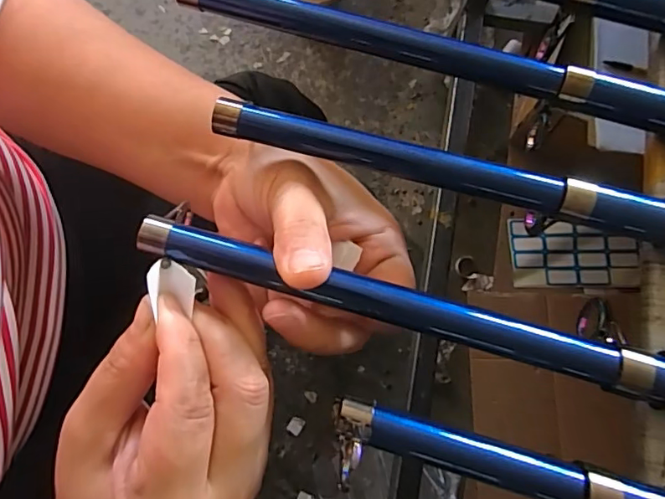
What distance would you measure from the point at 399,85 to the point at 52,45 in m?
0.947

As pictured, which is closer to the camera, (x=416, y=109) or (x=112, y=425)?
(x=112, y=425)

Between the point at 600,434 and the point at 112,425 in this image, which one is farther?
the point at 600,434

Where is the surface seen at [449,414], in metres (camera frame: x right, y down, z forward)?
(0.214, 0.302, 0.972)

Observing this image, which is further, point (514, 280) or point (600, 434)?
point (514, 280)

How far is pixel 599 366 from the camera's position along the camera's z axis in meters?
0.180

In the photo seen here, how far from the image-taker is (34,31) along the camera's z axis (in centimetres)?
25.8

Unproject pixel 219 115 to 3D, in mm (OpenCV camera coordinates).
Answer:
(-45, -54, 197)

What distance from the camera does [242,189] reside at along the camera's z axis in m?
0.221

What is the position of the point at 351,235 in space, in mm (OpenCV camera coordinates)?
(8, -6, 214)

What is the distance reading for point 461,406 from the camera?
3.178 ft

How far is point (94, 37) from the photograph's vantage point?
264mm

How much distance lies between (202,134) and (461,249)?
2.786 feet

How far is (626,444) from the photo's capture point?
0.733 metres

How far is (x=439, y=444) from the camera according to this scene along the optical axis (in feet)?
0.576

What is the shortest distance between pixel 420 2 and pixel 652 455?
1172mm

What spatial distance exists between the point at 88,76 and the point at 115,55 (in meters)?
0.018

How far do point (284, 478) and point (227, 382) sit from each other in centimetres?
85.7

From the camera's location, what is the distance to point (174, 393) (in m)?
0.167

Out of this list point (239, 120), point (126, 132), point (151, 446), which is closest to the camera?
point (151, 446)

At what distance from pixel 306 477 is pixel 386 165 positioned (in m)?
0.871

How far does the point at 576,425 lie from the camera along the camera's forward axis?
30.36 inches

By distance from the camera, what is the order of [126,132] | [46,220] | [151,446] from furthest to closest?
[46,220] > [126,132] > [151,446]
